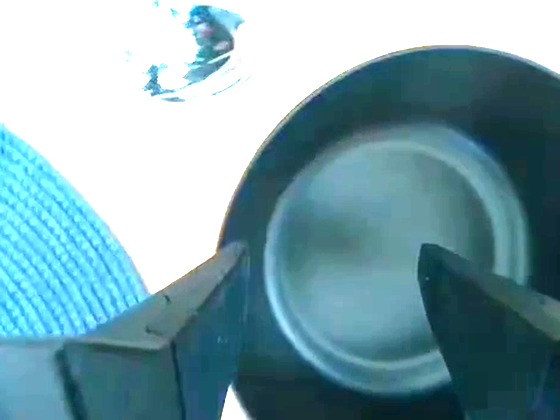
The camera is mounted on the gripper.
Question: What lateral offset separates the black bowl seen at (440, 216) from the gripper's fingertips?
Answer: right by 6.6 centimetres

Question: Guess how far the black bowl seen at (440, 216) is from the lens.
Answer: 20.2 centimetres

